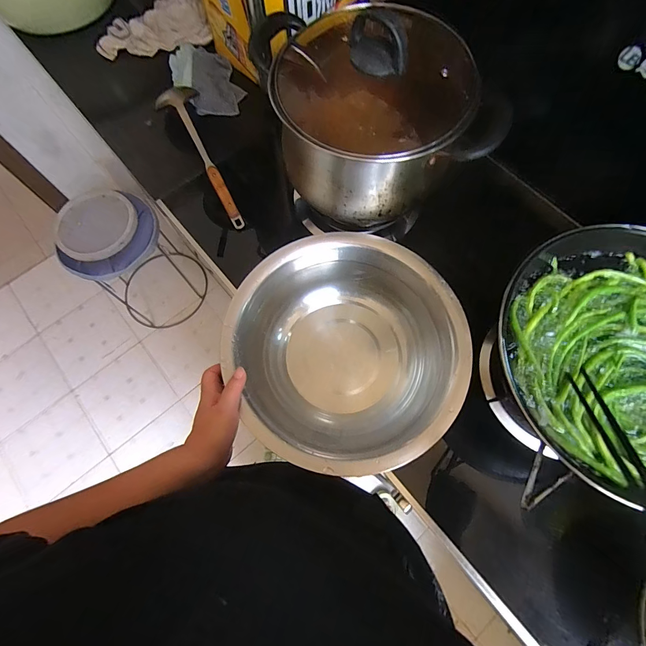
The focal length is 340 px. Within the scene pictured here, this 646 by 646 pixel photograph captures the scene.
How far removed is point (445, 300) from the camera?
1.442 ft

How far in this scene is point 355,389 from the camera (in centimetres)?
50.1

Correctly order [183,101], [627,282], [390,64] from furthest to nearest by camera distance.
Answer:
1. [183,101]
2. [627,282]
3. [390,64]

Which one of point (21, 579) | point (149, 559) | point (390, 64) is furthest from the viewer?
point (390, 64)

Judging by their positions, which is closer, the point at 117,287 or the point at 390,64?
the point at 390,64

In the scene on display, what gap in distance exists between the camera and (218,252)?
69.86 inches

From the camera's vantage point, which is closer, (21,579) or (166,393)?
(21,579)

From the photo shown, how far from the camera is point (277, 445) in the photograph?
1.257 ft

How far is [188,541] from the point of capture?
35.8 cm

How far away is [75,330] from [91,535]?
4.659ft

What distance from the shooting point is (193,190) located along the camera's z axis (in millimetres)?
1565

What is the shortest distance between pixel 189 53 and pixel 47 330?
4.233ft

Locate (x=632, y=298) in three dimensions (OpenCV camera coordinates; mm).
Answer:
(389, -31, 425)

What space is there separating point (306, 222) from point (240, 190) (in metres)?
0.820

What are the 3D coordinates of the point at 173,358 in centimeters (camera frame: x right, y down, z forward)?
(-60.2, 14.3, 136.4)

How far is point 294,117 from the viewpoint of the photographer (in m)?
0.531

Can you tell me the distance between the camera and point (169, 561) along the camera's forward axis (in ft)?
1.113

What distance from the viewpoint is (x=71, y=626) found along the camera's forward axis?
0.276 m

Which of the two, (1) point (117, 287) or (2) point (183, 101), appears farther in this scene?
(1) point (117, 287)

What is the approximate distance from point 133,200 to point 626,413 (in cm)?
122.6

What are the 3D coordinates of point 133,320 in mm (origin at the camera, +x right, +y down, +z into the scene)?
(-794, -8, 1414)

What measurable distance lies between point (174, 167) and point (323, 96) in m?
1.170

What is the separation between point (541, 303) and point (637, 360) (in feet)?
0.392
